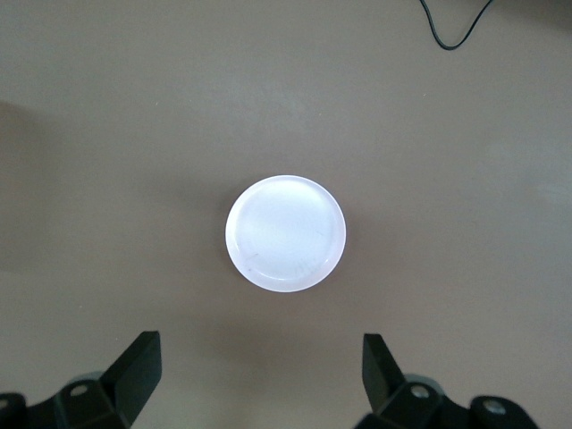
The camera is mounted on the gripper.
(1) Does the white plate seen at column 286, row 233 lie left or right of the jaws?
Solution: right
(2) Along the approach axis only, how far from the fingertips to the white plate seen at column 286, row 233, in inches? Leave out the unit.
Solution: 15.2
